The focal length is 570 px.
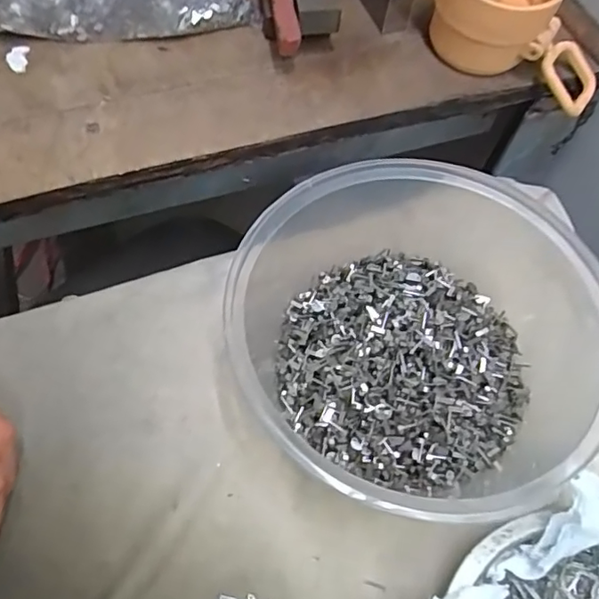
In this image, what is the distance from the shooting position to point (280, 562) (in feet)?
0.76

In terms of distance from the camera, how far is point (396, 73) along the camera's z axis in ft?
1.09

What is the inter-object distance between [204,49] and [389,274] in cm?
18.0

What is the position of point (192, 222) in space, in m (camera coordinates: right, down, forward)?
(-0.088, -0.064, 0.464)

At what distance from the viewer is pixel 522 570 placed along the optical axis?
227 millimetres

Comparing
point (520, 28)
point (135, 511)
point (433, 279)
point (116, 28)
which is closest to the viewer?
point (135, 511)

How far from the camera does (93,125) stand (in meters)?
0.30

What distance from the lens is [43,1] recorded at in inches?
12.58

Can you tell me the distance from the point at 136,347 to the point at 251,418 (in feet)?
0.22

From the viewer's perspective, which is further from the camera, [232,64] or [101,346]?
[232,64]

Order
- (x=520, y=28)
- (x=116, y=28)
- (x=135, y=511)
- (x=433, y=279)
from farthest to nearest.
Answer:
(x=116, y=28) → (x=520, y=28) → (x=433, y=279) → (x=135, y=511)

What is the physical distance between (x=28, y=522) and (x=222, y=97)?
0.23 m

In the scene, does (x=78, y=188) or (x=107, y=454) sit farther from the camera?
(x=78, y=188)

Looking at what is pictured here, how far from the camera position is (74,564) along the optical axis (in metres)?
0.23

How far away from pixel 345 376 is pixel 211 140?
0.14 meters

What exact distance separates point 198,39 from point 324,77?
3.09 inches

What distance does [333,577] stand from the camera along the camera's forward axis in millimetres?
233

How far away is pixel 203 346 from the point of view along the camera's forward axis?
27.0 centimetres

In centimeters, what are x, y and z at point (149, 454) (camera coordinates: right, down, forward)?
(-6.5, 6.7, 24.6)

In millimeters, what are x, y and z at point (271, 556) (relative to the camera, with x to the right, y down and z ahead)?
(-12, 103, 232)

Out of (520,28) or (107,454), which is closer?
(107,454)

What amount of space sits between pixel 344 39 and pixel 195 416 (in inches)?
9.55

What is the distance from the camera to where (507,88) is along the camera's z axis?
327 mm
